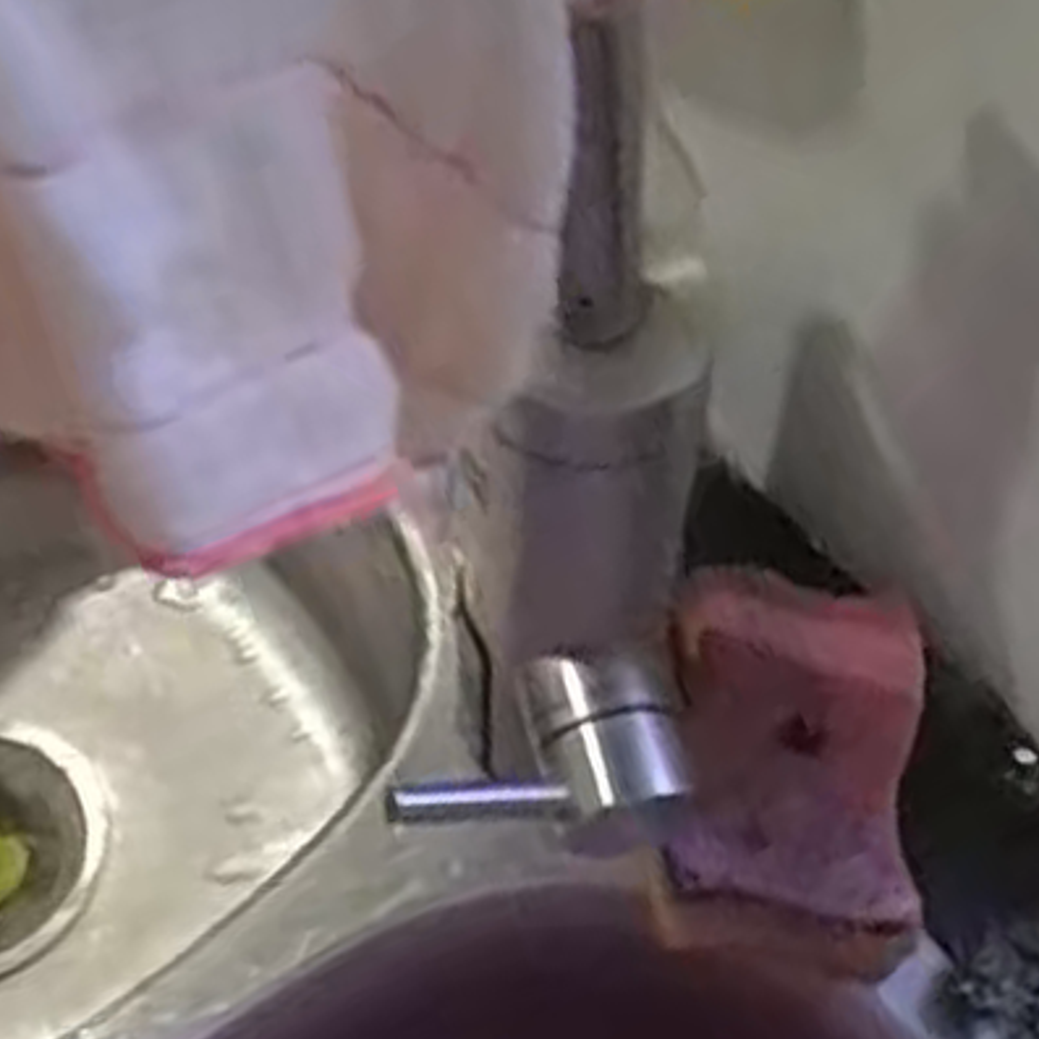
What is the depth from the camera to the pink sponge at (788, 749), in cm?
52.6
